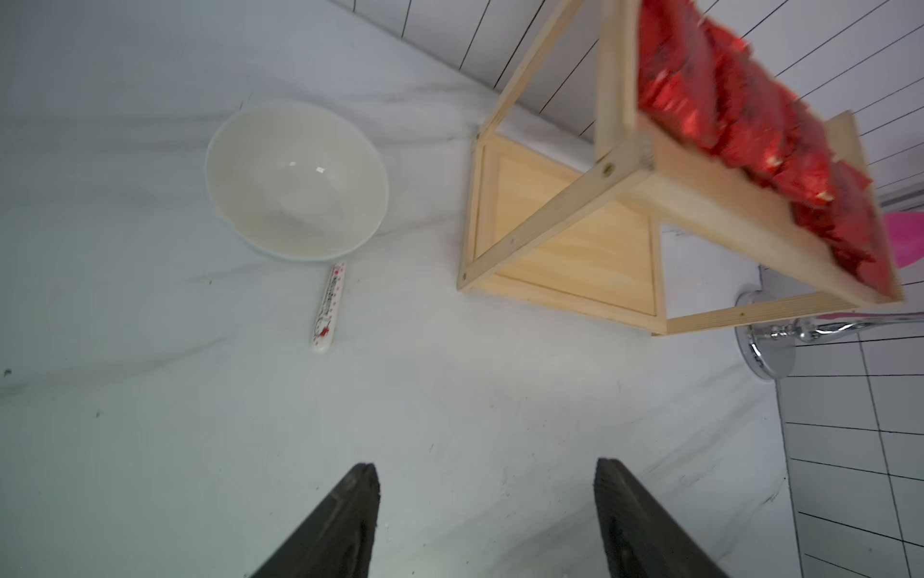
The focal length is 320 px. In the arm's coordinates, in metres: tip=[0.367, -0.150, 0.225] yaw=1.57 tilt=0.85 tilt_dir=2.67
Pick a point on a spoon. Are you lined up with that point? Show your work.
Spoon: at (328, 307)
Spot straight below the gripper: (363, 414)
Error right in the image ~ -0.036 m
Error up in the image ~ 0.083 m
Image right, in the arm's axes = (cos(yaw), sin(yaw)) = (cos(1.57), sin(1.57)) = (0.001, 1.000)
Image up, in the arm's axes = (-sin(yaw), cos(yaw)) = (-1.000, 0.001)
Move = error right * image right + error up * image up = -0.036 * (0.001, 1.000) + 0.083 * (-1.000, 0.001) = (-0.083, -0.036) m
Goal = tip + move = (0.367, -0.150) + (-0.083, -0.036) = (0.284, -0.186) m
Length of the move = sqrt((-0.083)**2 + (-0.036)**2) = 0.090 m
Lined up (within 0.02 m)? 0.090 >= 0.02, so no
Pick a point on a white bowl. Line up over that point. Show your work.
White bowl: at (295, 179)
Spot straight below the gripper: (363, 414)
Error right in the image ~ -0.074 m
Error up in the image ~ 0.185 m
Image right, in the arm's axes = (cos(yaw), sin(yaw)) = (cos(1.57), sin(1.57)) = (0.001, 1.000)
Image up, in the arm's axes = (-sin(yaw), cos(yaw)) = (-1.000, 0.001)
Move = error right * image right + error up * image up = -0.074 * (0.001, 1.000) + 0.185 * (-1.000, 0.001) = (-0.185, -0.074) m
Goal = tip + move = (0.367, -0.150) + (-0.185, -0.074) = (0.182, -0.224) m
Length of the move = sqrt((-0.185)**2 + (-0.074)**2) = 0.199 m
Lined up before moving (within 0.02 m)? 0.199 >= 0.02, so no
